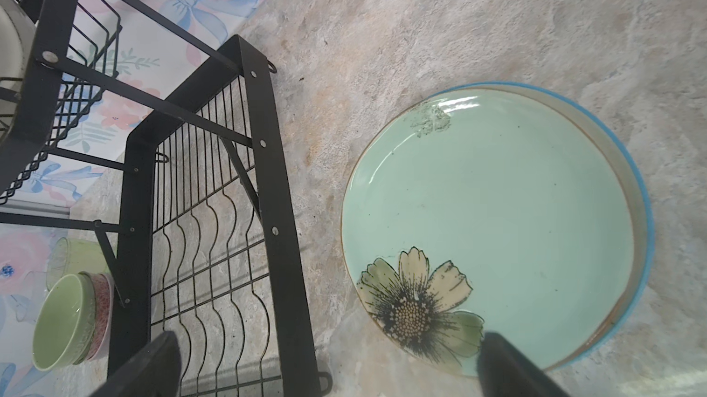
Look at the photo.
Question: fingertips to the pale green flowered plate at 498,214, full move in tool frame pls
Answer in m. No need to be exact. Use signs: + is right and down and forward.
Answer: 0.13, 0.05, 0.14

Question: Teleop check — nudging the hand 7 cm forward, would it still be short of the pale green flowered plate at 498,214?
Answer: Yes

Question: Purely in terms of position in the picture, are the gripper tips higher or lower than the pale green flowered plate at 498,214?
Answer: Lower

